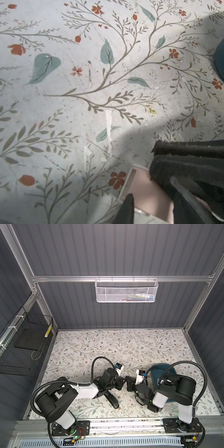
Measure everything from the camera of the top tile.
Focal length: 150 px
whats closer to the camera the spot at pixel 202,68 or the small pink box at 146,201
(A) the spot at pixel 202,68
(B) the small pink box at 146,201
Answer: B
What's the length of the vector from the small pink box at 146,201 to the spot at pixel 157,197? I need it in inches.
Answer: 0.3 inches
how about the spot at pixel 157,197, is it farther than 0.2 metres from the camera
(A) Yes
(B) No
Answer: B
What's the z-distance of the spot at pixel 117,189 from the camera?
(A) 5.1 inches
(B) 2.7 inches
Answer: A
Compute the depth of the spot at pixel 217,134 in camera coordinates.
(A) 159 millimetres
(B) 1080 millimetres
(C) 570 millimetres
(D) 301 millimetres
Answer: A
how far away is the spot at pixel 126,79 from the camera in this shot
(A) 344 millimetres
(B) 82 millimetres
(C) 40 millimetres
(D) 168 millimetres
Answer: D
